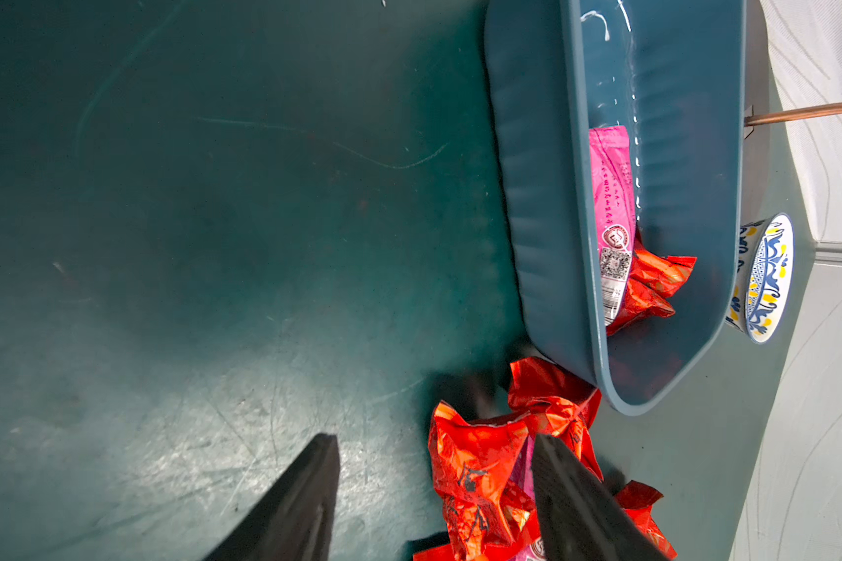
Does the small blue-patterned bowl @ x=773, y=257 lie closer than 24 centimetres to the tips of the claw? Return a boolean.
false
